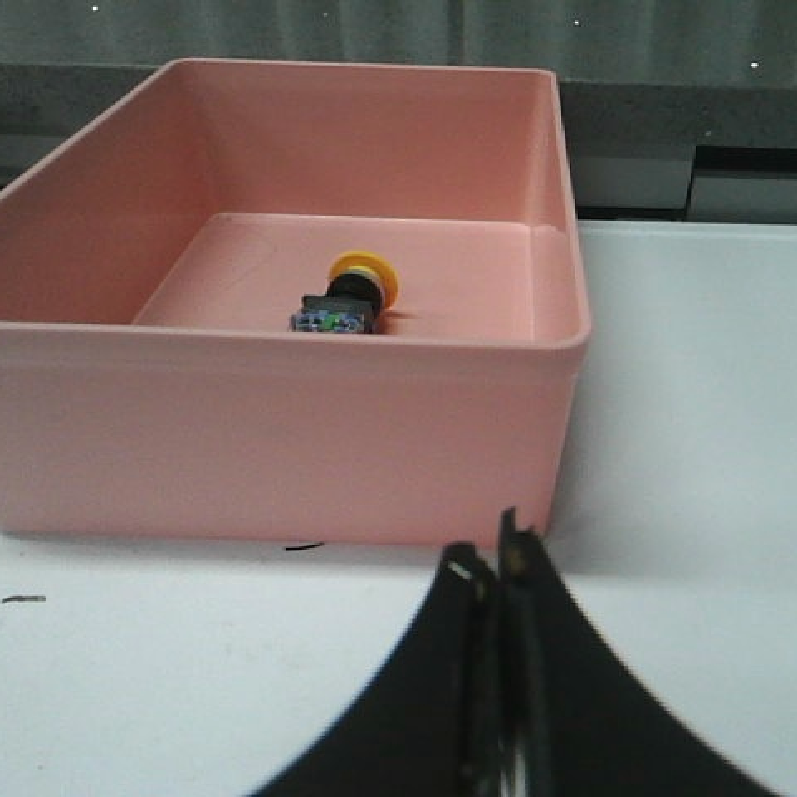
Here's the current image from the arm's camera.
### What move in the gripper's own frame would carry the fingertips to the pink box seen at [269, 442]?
Left: 8 centimetres, down: 5 centimetres and forward: 16 centimetres.

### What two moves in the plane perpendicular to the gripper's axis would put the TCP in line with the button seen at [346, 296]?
Left: 7 centimetres and down: 4 centimetres.

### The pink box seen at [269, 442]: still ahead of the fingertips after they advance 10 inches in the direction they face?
No.

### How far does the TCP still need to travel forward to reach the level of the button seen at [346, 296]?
About 31 centimetres.

